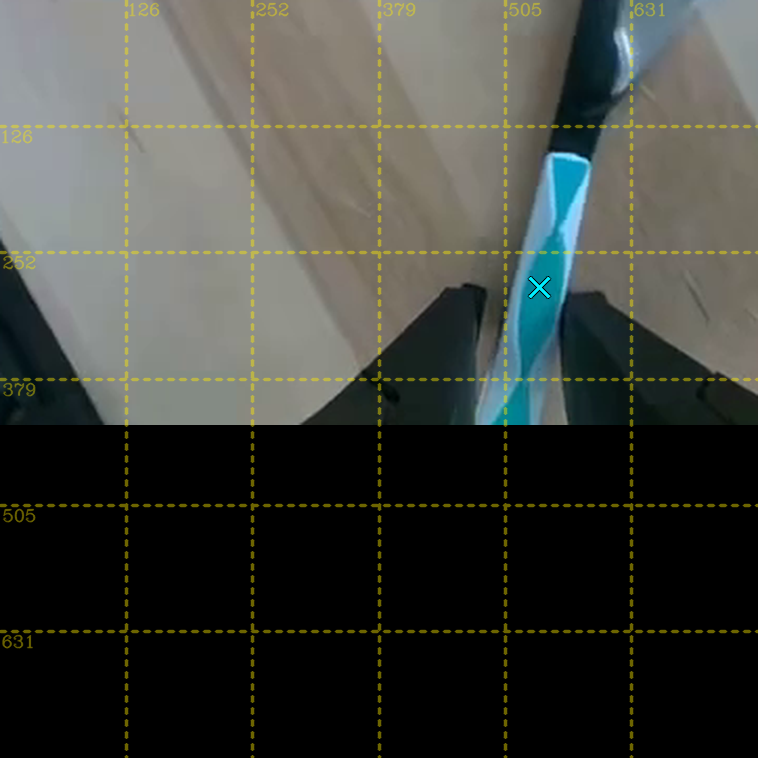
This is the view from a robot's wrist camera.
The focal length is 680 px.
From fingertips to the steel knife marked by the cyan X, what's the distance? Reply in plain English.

Approximately 16 mm.

